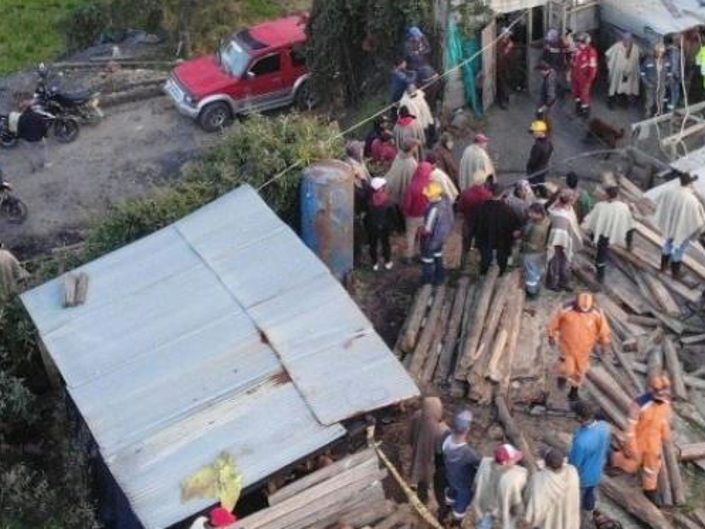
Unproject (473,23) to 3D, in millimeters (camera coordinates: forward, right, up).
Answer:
(20735, 2222, 4423)

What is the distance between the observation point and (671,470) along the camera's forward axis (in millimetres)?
12151

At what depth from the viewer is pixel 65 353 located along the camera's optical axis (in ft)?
43.1

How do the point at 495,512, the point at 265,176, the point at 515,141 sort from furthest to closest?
1. the point at 515,141
2. the point at 265,176
3. the point at 495,512

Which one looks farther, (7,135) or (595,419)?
(7,135)

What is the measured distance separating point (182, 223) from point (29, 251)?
6.78m

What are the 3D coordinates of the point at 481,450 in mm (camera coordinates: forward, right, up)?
(12879, 1498, -2160)

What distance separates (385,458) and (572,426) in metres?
2.68

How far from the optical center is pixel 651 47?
2095cm

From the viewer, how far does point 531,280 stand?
1511cm

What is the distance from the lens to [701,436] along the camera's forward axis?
1303cm

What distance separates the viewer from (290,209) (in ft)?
54.3

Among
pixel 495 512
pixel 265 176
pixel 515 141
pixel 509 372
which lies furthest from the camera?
pixel 515 141

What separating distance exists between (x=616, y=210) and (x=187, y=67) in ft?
41.2

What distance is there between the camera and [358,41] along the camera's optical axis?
2319cm

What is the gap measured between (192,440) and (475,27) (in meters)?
11.8

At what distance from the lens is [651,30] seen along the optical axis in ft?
68.4

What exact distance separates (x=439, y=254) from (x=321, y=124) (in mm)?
5430

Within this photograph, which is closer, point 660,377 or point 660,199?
point 660,377

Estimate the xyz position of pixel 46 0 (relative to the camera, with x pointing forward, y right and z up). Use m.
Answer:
(32.08, -8.44, 7.27)

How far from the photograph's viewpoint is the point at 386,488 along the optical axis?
40.7 feet

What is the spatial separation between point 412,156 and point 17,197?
31.1ft
